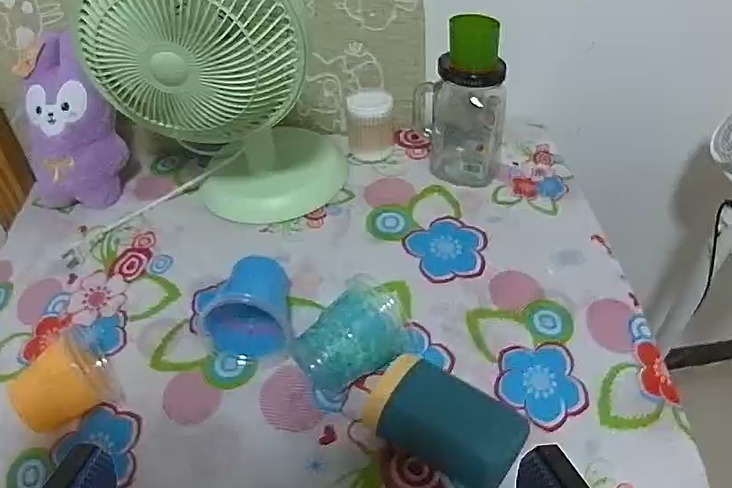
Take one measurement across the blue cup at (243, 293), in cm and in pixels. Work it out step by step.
Physical span ≈ 8.8 cm
Edges: (243, 258), (245, 359)
Apparent span = √((245 − 243)² + (359 − 258)²) = 101 px
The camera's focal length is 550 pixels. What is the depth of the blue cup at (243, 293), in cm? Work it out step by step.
Depth = focal length × physical span / apparent span = 550 × 8.8 / 101 = 47.9 cm
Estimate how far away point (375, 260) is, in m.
0.541
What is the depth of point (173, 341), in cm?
50.0
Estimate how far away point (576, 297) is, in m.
0.482
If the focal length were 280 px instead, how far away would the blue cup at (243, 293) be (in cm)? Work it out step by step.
Depth = focal length × physical span / apparent span = 280 × 8.8 / 101 = 24.4 cm
